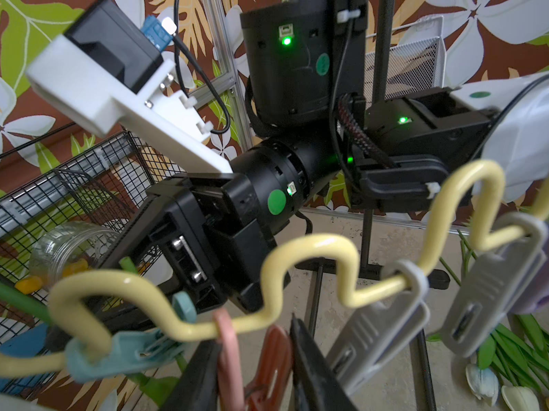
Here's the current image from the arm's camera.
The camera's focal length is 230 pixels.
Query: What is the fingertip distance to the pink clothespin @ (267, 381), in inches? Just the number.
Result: 0.7
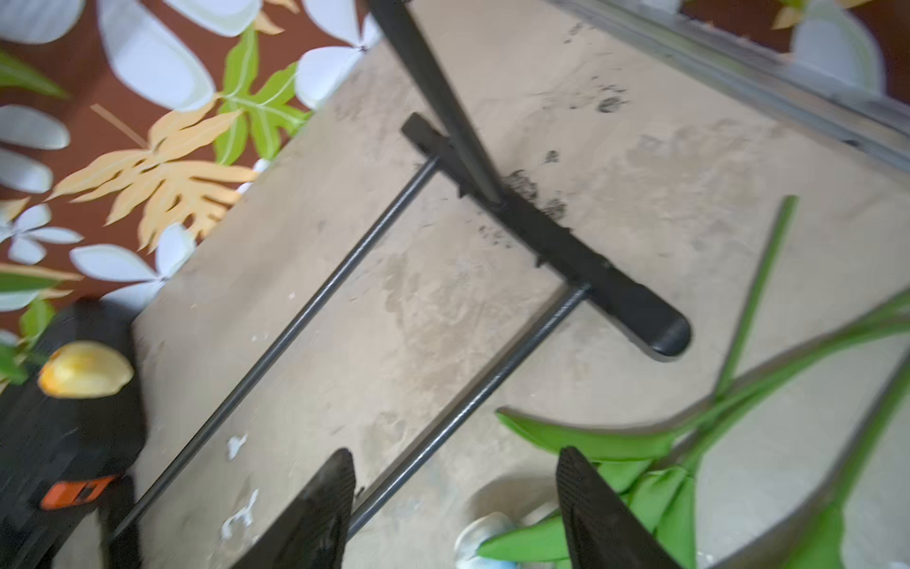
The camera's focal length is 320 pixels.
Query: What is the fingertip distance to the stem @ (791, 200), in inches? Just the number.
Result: 10.0
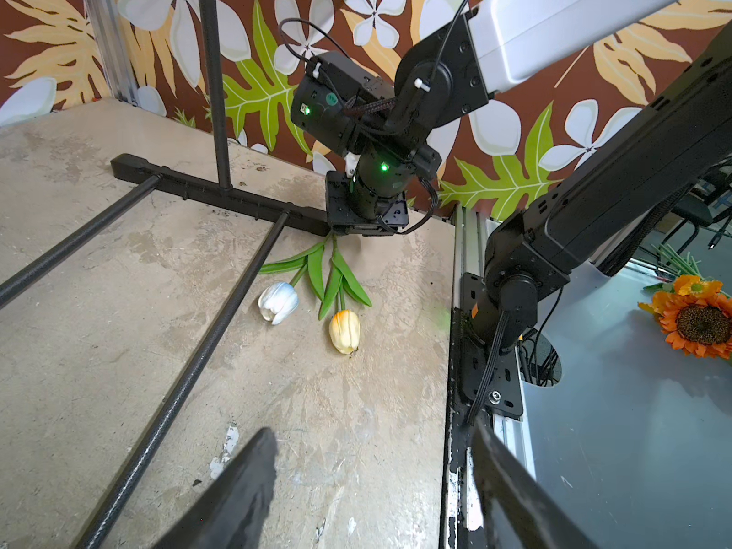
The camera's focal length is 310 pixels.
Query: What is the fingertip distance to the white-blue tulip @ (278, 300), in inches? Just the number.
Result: 10.2
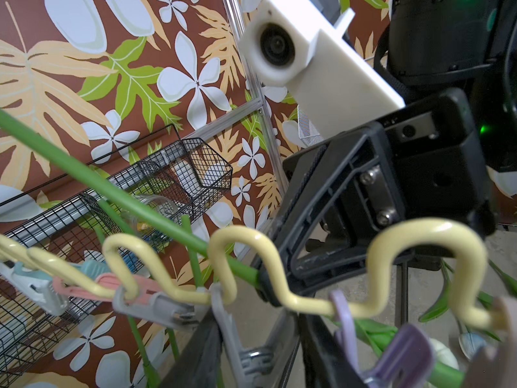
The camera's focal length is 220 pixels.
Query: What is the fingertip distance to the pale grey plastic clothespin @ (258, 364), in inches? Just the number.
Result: 0.7
